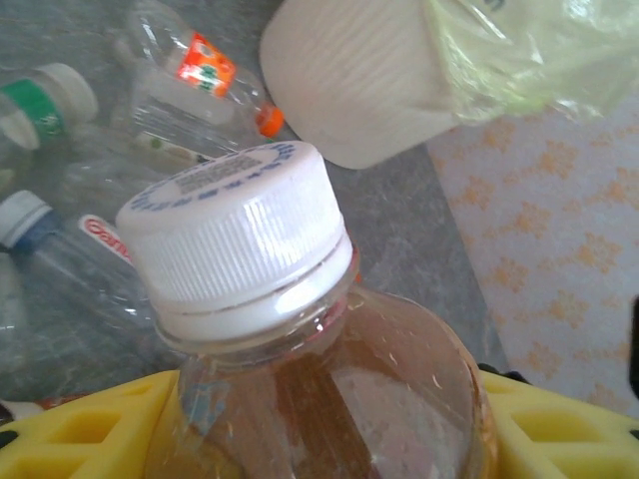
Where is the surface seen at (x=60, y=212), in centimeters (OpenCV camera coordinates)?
(-16.2, -1.8, 24.8)

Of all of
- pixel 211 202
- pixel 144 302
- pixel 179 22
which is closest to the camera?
pixel 211 202

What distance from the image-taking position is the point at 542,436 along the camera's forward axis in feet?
0.220

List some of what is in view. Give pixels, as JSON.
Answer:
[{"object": "clear bottle", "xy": [329, 399]}]

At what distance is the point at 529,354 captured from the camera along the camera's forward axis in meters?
0.623

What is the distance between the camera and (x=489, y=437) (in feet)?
0.200

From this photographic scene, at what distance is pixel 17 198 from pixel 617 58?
41.8 centimetres

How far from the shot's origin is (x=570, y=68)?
30.3 cm

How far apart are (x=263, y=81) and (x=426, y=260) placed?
316mm

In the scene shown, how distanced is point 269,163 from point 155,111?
0.245 meters

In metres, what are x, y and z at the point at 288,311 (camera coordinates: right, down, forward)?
(-0.005, 0.012, 0.067)

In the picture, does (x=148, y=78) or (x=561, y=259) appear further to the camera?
(x=561, y=259)

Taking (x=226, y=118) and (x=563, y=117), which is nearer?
(x=226, y=118)

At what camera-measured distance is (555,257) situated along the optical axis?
57.8 cm

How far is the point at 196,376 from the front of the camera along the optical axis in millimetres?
71

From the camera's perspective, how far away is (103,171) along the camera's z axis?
25.8 cm

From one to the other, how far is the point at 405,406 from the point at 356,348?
0.039 ft

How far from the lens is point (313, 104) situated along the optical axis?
0.409 meters
